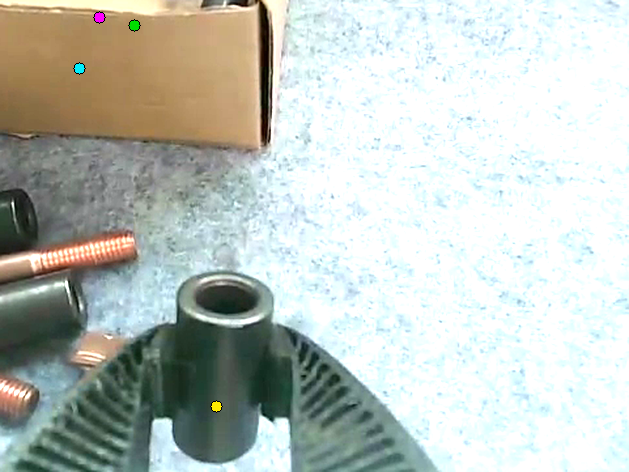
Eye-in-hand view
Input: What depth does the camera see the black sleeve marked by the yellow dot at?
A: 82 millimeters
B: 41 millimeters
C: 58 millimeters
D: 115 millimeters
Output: D
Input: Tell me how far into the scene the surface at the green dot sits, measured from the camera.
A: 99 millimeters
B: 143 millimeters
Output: B
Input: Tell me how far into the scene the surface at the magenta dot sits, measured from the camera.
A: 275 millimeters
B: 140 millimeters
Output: B
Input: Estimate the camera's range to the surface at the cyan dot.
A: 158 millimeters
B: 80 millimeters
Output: A
